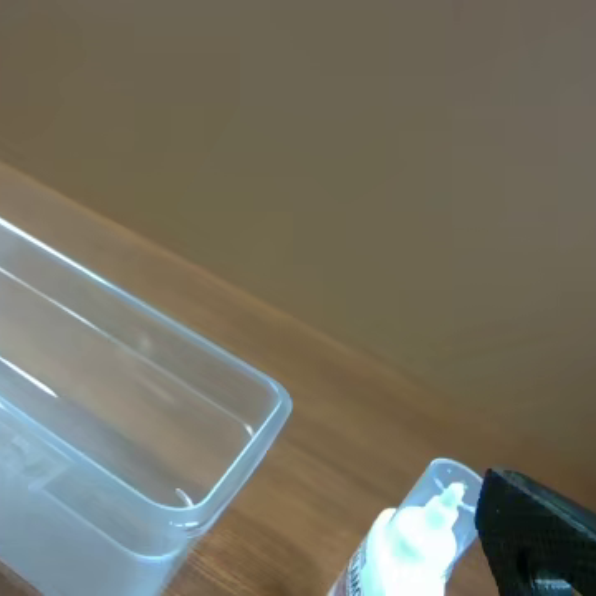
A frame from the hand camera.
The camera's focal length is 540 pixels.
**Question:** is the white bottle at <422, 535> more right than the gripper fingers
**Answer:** yes

